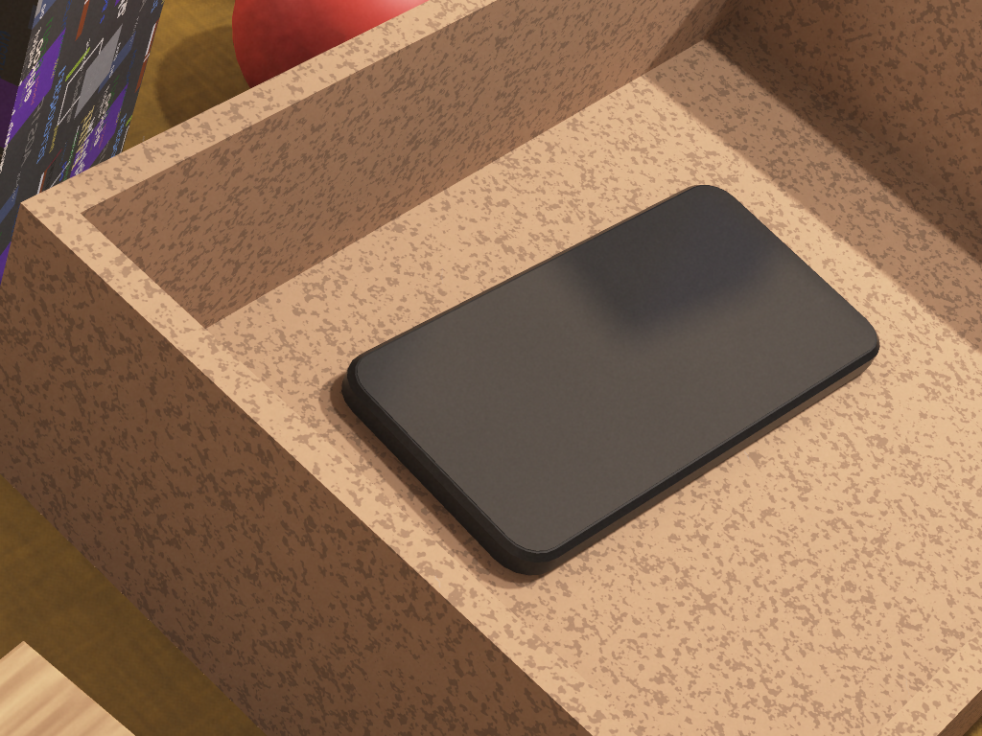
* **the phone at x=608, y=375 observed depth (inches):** 23.2
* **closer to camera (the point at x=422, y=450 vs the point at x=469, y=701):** point at x=469, y=701
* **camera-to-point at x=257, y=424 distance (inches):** 18.1
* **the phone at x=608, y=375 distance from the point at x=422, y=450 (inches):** 2.4
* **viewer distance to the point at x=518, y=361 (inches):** 23.0
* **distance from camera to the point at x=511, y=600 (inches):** 21.4
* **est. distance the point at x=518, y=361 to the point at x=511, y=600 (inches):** 2.6
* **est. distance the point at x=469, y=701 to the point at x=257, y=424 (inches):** 2.6
